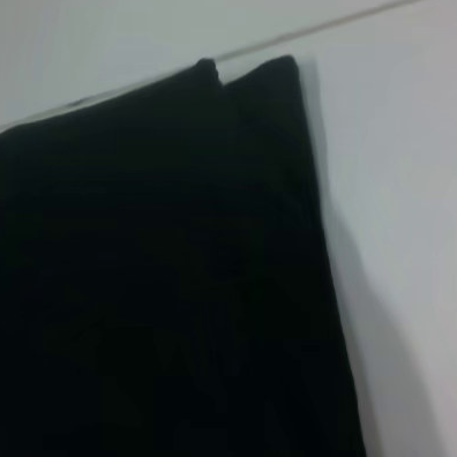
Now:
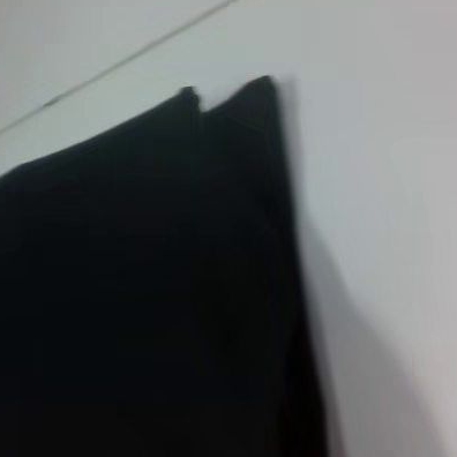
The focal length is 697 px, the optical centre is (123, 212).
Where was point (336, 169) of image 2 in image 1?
[437, 288]
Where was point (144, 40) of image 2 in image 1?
[195, 54]
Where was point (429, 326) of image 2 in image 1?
out of view
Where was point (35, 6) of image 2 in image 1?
out of view
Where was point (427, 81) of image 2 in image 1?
out of view
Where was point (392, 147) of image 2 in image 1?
out of view
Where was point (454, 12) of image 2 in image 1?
out of view
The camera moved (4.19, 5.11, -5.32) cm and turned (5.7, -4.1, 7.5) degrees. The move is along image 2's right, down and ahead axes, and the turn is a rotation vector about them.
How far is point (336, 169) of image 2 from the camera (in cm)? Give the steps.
Match in image 1: (437, 288)
Lens distortion: small
Without the rotation = (437, 288) rotated by (-5.7, 4.1, -7.5) degrees = (516, 316)
Shift in x = 516 - 336 = 180 px
Pixels from centre = 516 - 123 = 393 px
Depth = (focal length * move right - pixels from centre * move ahead) / shift = (697 * 4.19 - 393 * (-5.32)) / 180 = (2920.43 - (-2090.76)) / 180 = 5011.19 / 180 = 27.8 cm
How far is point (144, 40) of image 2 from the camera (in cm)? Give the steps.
Match in image 1: (195, 54)
Lens distortion: small
Without the rotation = (195, 54) rotated by (-5.7, 4.1, -7.5) degrees = (227, 113)
Shift in x = 227 - 144 = 83 px
Pixels from centre = 227 - 123 = 104 px
Depth = (focal length * move right - pixels from centre * move ahead) / shift = (697 * 4.19 - 104 * (-5.32)) / 83 = (2920.43 - (-553.28)) / 83 = 3473.71 / 83 = 41.9 cm
